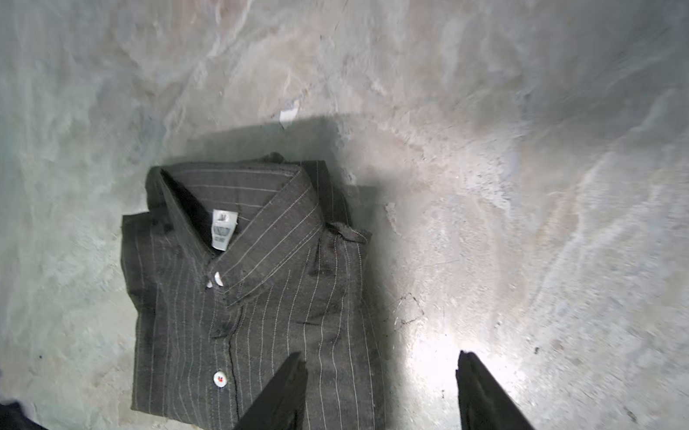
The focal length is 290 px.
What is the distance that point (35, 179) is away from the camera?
448 mm

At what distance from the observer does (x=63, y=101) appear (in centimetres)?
40.6

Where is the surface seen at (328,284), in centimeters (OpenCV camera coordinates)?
(-0.9, 4.3, 20.2)

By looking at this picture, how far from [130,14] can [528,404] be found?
504 millimetres

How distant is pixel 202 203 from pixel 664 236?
1.061ft

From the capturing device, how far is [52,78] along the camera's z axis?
413 millimetres

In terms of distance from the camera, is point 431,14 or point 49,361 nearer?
point 431,14

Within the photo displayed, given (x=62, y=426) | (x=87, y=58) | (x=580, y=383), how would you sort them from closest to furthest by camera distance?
(x=580, y=383) → (x=87, y=58) → (x=62, y=426)

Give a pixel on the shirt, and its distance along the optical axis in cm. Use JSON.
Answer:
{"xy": [258, 306], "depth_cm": 22.5}

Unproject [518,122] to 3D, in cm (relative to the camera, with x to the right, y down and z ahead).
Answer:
(11.6, -5.7, 18.0)

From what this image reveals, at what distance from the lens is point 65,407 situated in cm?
45.6

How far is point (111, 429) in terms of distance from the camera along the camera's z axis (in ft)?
1.353

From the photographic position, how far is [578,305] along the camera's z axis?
0.174 m

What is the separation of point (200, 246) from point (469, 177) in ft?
0.701

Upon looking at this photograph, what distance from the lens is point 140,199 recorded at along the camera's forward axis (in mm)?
356

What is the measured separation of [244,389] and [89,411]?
33.3 cm

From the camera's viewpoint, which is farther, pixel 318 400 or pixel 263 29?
pixel 263 29

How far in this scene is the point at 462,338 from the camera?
0.685 feet
